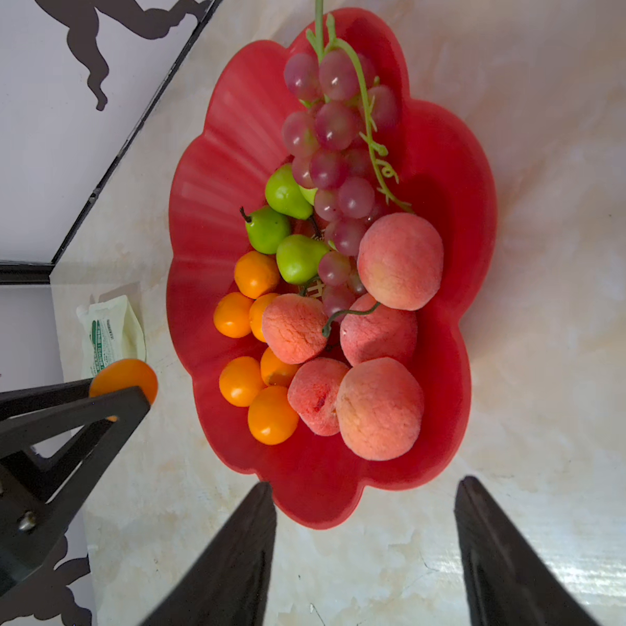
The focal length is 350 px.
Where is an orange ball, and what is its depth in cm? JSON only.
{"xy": [241, 383], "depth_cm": 23.8}
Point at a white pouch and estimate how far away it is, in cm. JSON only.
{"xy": [112, 331], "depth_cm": 43.0}
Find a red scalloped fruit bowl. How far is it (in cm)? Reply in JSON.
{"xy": [317, 477], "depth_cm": 19.4}
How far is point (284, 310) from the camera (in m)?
0.21
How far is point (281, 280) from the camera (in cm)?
25.8
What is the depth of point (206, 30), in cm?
31.9
